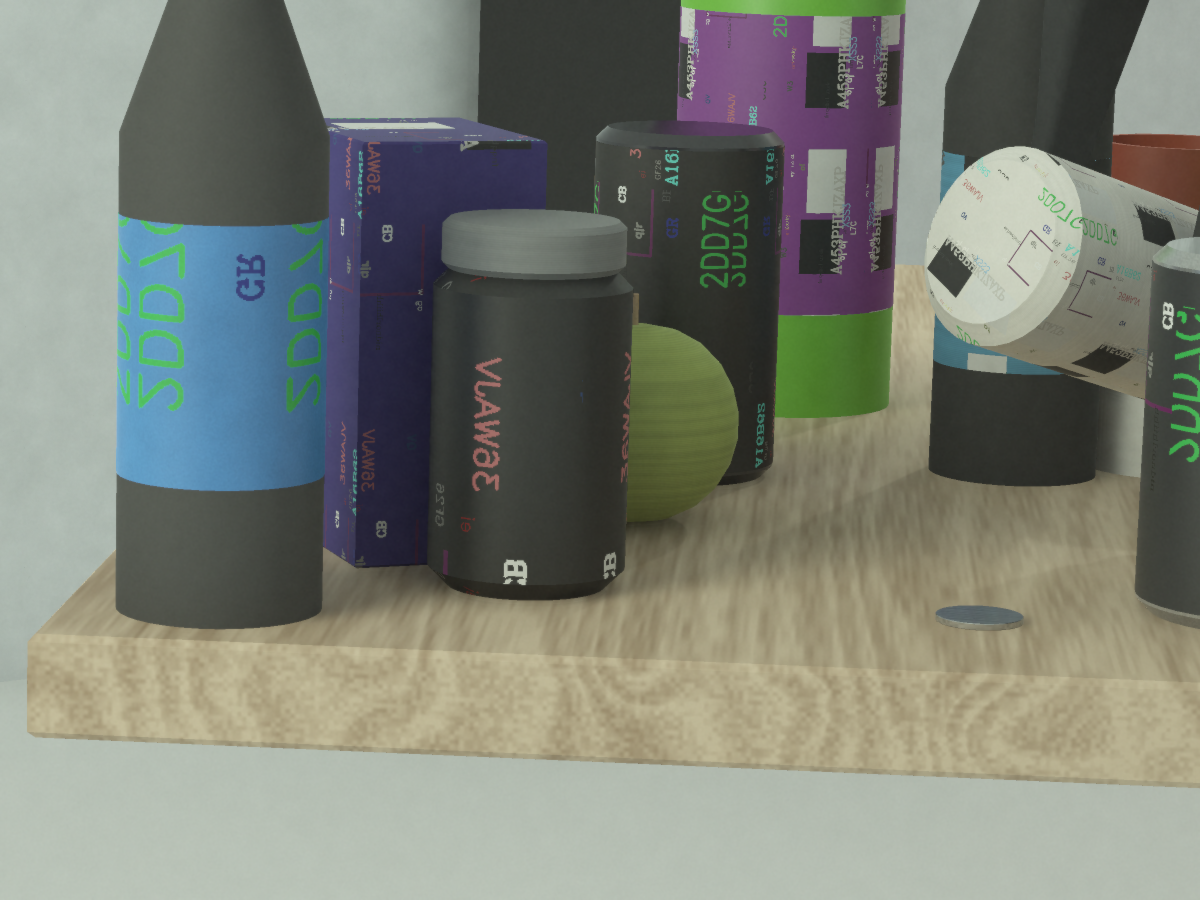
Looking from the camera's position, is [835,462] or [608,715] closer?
[608,715]

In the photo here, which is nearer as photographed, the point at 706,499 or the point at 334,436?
the point at 334,436

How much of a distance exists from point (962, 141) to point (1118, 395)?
0.366ft

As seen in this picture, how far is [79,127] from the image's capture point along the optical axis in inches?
156.74

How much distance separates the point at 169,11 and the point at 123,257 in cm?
7.1

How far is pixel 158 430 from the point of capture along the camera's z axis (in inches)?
42.58

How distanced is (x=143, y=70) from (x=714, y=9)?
0.427 metres

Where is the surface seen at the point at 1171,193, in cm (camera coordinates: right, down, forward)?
(21.9, -9.8, 146.6)

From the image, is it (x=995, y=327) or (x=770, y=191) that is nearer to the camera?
(x=995, y=327)

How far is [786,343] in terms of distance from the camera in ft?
4.849

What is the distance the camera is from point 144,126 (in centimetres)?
107.3

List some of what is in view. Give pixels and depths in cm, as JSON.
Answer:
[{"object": "jar", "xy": [530, 404], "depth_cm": 112.1}]

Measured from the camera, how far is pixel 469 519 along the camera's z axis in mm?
1132

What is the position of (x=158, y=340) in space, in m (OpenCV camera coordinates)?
(-0.124, -0.031, 1.077)

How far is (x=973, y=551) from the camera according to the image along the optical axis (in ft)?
4.041

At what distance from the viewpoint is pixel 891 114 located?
58.49 inches

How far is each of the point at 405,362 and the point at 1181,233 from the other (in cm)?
25.5

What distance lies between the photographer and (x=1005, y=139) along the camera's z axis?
4.367 ft
